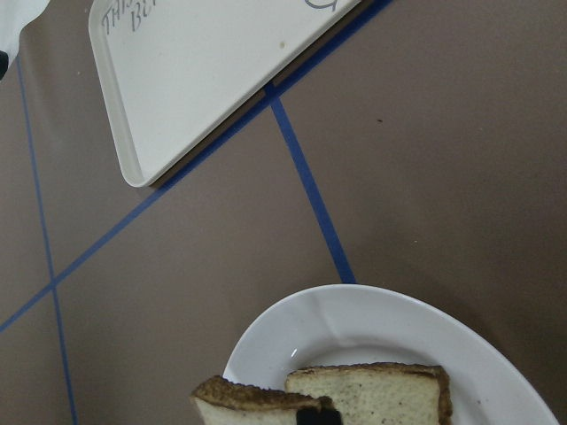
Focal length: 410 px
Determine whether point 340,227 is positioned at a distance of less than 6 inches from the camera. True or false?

false

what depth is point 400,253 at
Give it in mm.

The distance between the lens and point 400,253 is 262 millimeters.

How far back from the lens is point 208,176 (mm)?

The estimated depth of point 208,176 from the camera is 374 millimeters.

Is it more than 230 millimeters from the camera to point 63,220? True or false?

true

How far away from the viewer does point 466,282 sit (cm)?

Along the camera's viewing axis, point 466,282 is 23.7 centimeters out.

